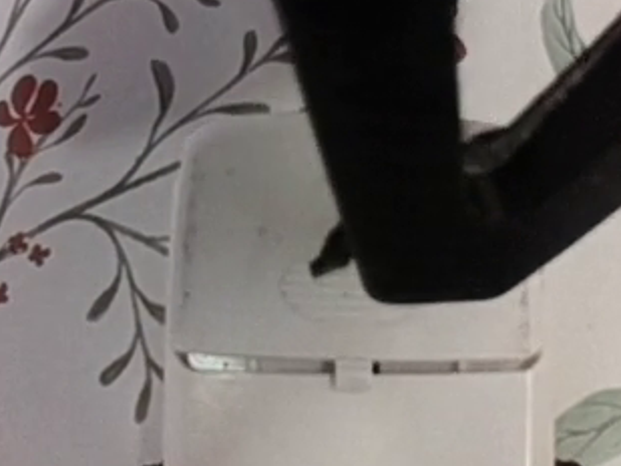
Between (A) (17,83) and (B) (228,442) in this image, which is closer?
(B) (228,442)

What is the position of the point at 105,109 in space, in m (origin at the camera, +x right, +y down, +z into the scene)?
(-0.037, -0.022, 0.119)

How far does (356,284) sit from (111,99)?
0.061 meters

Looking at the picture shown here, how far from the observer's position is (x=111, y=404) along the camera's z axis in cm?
10.9

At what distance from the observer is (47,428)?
0.109m

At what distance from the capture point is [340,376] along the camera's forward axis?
87 mm

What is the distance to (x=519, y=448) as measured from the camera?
0.084 m

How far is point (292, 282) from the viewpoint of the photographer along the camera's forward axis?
90mm

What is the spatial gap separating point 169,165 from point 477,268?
0.069 m

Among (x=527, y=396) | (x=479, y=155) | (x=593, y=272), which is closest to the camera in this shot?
(x=479, y=155)

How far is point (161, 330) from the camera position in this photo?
0.362 feet

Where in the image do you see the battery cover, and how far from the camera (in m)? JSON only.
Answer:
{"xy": [236, 254], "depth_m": 0.091}

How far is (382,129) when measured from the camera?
44 millimetres

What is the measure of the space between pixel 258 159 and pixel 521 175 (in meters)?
0.045

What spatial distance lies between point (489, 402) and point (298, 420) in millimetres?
25

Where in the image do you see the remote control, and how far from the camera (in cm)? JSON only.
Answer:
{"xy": [350, 454], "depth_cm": 8.6}

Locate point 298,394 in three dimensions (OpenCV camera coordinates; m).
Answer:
(-0.002, 0.021, 0.088)

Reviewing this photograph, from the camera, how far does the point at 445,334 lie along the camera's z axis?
0.087 m
